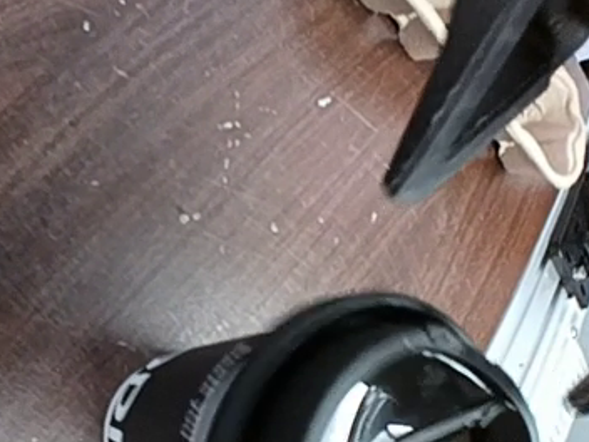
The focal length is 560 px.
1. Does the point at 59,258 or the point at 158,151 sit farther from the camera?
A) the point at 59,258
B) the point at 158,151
B
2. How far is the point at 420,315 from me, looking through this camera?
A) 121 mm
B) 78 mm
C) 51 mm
A
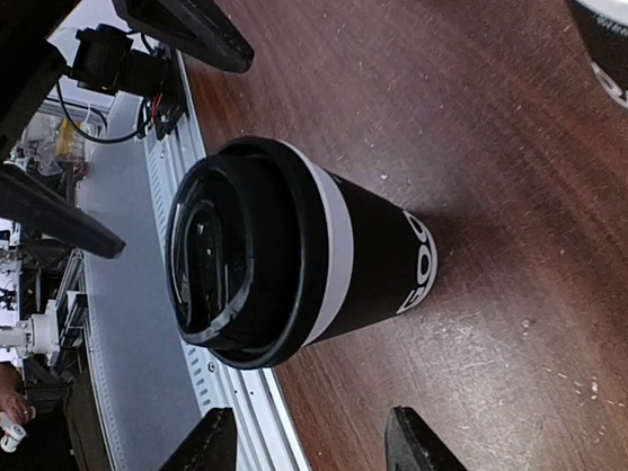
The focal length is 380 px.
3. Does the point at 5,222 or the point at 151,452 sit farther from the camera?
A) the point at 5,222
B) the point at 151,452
A
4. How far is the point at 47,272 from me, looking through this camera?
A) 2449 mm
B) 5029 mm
A
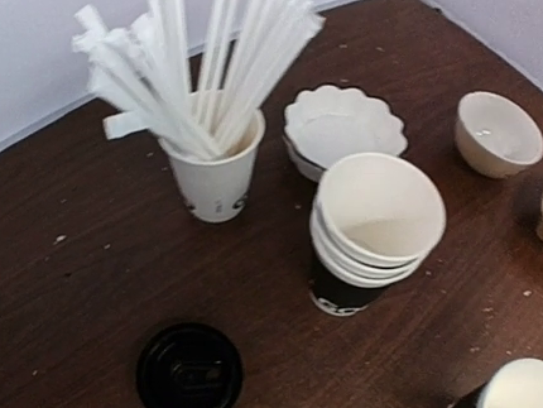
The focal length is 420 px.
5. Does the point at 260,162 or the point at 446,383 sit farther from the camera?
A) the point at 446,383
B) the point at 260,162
B
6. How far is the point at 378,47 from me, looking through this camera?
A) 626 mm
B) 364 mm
A
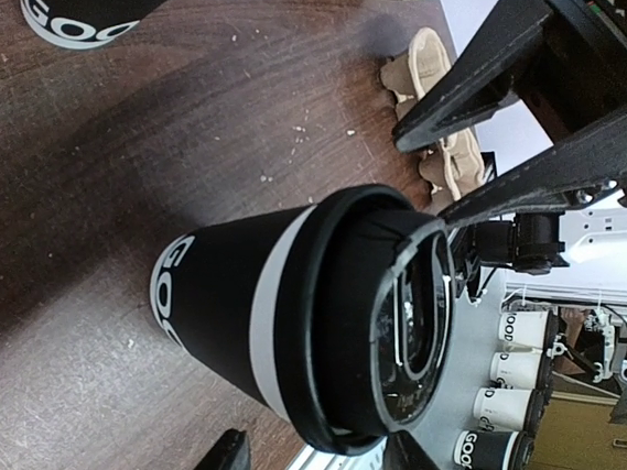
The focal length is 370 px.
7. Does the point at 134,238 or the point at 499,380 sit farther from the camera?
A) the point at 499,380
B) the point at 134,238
A
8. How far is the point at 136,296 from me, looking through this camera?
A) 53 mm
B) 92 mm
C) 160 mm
C
